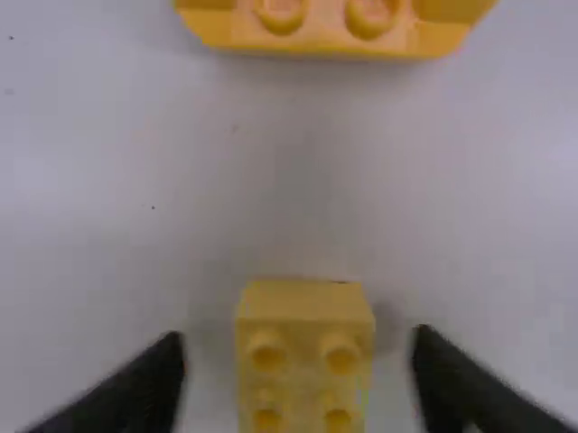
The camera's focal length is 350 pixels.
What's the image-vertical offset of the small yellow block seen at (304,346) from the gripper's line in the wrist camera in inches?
up: 0.5 inches

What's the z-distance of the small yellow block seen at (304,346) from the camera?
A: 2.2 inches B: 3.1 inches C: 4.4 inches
B: 3.1 inches

